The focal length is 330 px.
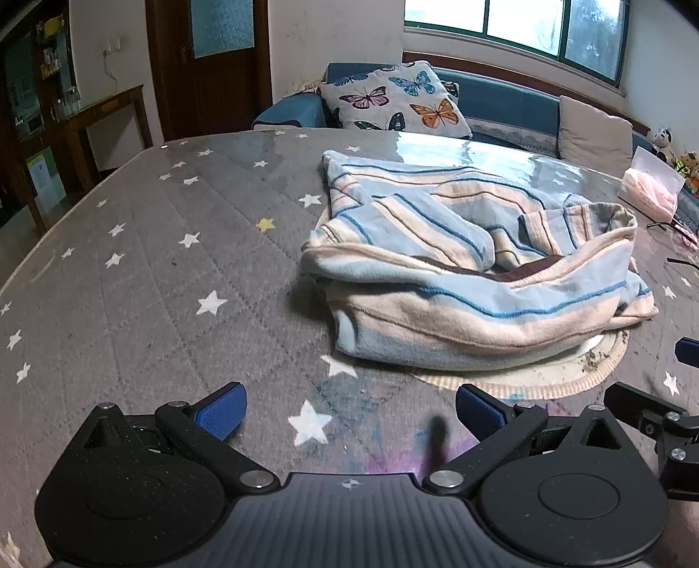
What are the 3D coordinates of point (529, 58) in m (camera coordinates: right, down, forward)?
(1.353, -1.893, 1.638)

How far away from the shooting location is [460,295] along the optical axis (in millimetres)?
168

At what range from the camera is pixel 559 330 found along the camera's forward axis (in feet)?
0.554

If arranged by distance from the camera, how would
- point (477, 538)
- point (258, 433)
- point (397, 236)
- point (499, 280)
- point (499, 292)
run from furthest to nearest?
1. point (397, 236)
2. point (499, 280)
3. point (499, 292)
4. point (258, 433)
5. point (477, 538)

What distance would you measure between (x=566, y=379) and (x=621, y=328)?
0.096 meters

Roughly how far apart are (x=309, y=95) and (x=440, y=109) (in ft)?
2.071

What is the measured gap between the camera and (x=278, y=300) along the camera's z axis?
229 millimetres

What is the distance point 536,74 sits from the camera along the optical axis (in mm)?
1711

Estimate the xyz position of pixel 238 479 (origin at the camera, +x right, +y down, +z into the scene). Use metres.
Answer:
(-0.025, 0.038, 0.061)

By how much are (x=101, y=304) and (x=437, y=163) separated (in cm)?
44.8

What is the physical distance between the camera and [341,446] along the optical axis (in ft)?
0.514

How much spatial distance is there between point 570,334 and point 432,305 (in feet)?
0.327

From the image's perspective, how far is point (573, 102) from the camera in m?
1.274

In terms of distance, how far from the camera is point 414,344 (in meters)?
0.172

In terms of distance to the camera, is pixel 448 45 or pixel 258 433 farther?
pixel 448 45

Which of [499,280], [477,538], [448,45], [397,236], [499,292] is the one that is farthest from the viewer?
[448,45]

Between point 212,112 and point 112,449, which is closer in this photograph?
point 112,449

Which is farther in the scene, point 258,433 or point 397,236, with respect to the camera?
point 397,236

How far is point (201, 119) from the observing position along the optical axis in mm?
1907

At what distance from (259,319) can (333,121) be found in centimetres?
149.1

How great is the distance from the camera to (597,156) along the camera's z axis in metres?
1.373

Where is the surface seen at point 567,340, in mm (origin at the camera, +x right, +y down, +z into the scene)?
(139, 22, 176)

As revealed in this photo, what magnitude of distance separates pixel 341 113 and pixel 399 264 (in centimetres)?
142.0
